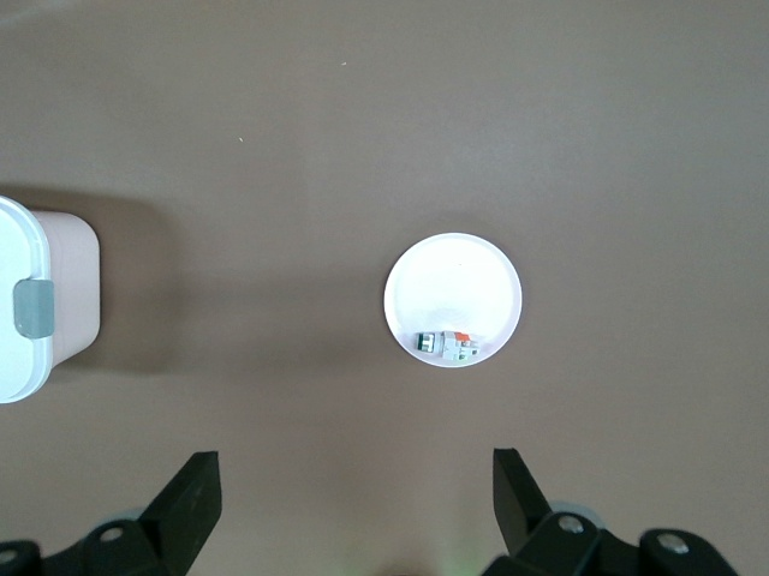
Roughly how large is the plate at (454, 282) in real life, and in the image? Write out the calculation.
True size ≈ 18.4 cm
Opposite edges: (385, 300), (522, 300)
Size in pixels = 522 − 385 = 137 px
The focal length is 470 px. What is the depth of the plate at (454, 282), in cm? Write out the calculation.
Depth = focal length × true size ÷ size in pixels = 470 × 18.4 ÷ 137 = 63.1 cm
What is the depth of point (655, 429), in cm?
66.2
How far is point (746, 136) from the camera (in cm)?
59.1
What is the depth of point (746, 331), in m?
0.633
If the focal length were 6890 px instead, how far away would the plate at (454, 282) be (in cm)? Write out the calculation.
Depth = focal length × true size ÷ size in pixels = 6890 × 18.4 ÷ 137 = 925.4 cm
